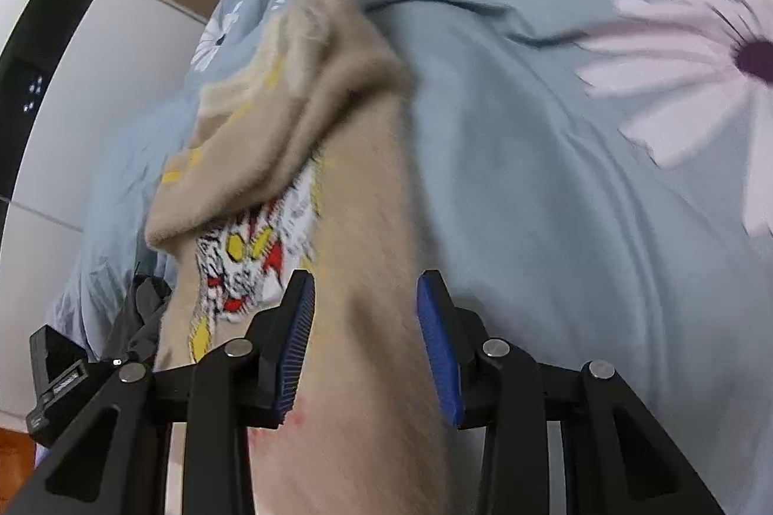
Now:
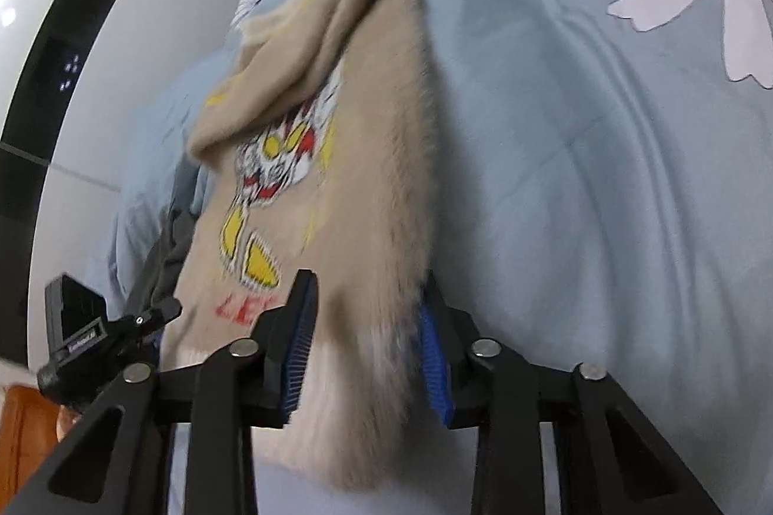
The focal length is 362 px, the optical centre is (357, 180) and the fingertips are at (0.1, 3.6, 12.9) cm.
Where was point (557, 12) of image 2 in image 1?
[563, 127]
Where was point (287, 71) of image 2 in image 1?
[249, 172]
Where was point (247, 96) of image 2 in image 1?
[206, 188]
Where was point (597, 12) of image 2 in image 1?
[609, 129]
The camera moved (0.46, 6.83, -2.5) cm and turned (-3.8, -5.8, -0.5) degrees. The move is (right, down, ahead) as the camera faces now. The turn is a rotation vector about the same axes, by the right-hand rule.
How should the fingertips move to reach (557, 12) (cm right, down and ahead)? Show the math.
Match in image 1: (563, 127)
Lens distortion: too large to triangulate
Estimated depth ≈ 19.1 cm
Right of the camera ≈ 13.1 cm
Down from the camera ≈ -11.0 cm
From the fingertips = (right, down, depth) - fingertips = (13.1, -11.0, 19.1) - (0.1, 3.6, 12.9) = (13.0, -14.6, 6.2) cm
If I closed now, would that point be between the fingertips? no
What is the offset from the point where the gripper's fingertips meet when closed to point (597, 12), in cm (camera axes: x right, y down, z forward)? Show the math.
Match in image 1: (609, 129)
Lens distortion: too large to triangulate
Estimated depth ≈ 16.9 cm
Right of the camera ≈ 14.9 cm
Down from the camera ≈ -10.5 cm
From the fingertips = (right, down, depth) - fingertips = (14.9, -10.5, 16.9) - (0.1, 3.6, 12.9) = (14.8, -14.1, 4.0) cm
If I closed now, would that point be between the fingertips? no
